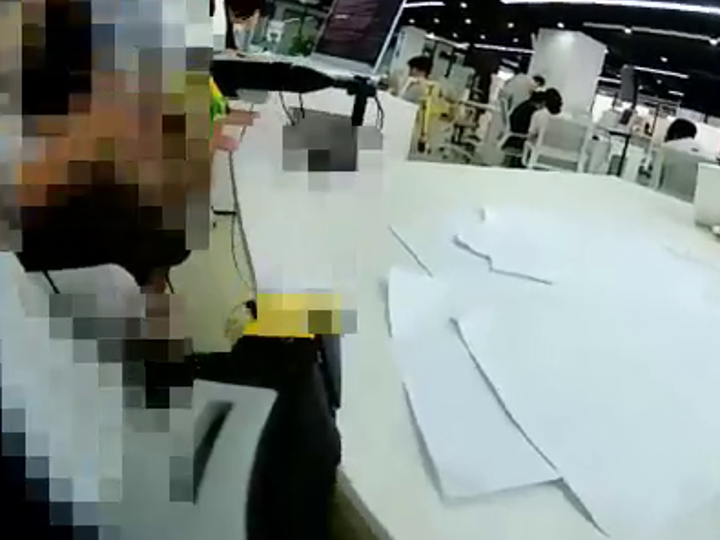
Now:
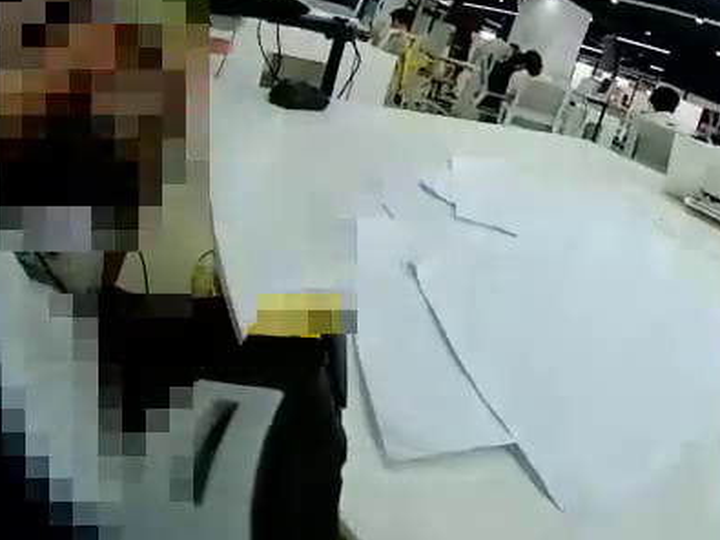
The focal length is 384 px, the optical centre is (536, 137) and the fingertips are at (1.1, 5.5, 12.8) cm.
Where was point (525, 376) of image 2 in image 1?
[568, 417]
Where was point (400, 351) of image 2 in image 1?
[449, 401]
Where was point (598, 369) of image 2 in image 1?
[636, 405]
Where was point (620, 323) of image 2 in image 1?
[655, 360]
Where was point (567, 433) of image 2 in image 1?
[609, 465]
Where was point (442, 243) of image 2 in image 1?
[480, 297]
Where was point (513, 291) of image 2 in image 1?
[551, 338]
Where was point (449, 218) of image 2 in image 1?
[485, 271]
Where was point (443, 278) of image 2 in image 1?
[485, 330]
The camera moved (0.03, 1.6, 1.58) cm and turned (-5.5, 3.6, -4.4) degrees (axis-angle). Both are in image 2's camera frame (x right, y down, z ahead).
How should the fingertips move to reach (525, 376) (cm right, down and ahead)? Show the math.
In image 1: (568, 417)
Lens distortion: too large to triangulate
Depth by eye ~ 18.4 cm
Right of the camera ~ -0.6 cm
Down from the camera ~ 13.3 cm
Offset = (right, down, depth) - fingertips = (-0.6, 13.3, 18.4) - (1.1, 5.5, 12.8) = (-1.7, 7.8, 5.6) cm
Between the fingers? no
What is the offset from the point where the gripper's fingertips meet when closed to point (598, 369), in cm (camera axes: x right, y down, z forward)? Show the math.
In image 1: (636, 405)
Lens distortion: too large to triangulate
Depth by eye ~ 20.8 cm
Right of the camera ~ 3.9 cm
Down from the camera ~ 14.6 cm
Offset = (right, down, depth) - fingertips = (3.9, 14.6, 20.8) - (1.1, 5.5, 12.8) = (2.8, 9.1, 8.0) cm
Between the fingers? no
